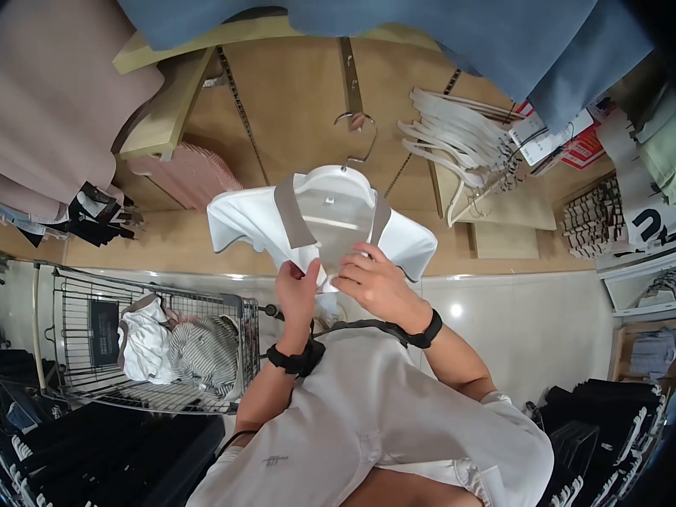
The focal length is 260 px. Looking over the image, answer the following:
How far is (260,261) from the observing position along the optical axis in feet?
4.705

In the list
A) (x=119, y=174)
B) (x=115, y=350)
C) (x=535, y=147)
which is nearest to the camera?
(x=535, y=147)

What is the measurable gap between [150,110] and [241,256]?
1076mm

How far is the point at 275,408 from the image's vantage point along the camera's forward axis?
0.357 m

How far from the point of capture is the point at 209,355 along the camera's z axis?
66.2 centimetres

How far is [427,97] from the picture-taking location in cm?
58.0

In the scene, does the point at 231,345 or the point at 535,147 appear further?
the point at 231,345

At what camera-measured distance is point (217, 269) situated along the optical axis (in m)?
1.398

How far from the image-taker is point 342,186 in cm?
35.8

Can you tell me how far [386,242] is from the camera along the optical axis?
16.80 inches

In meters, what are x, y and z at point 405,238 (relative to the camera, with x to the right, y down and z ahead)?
(0.115, -0.025, 0.434)

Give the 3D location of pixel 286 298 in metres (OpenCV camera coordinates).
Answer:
(-0.082, 0.072, 0.405)

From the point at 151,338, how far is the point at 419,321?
912mm

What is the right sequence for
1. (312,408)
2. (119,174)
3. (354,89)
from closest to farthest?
1. (354,89)
2. (312,408)
3. (119,174)

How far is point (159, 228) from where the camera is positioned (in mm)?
1296

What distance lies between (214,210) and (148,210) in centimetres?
141.0

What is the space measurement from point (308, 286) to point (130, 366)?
0.885 metres

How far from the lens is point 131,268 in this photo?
1.452 meters

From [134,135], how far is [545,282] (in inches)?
93.29

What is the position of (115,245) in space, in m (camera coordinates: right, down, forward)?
(-1.509, -0.054, 1.286)

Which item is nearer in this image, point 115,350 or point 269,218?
point 269,218

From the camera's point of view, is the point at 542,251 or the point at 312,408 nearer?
the point at 312,408

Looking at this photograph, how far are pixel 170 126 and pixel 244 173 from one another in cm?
83.1
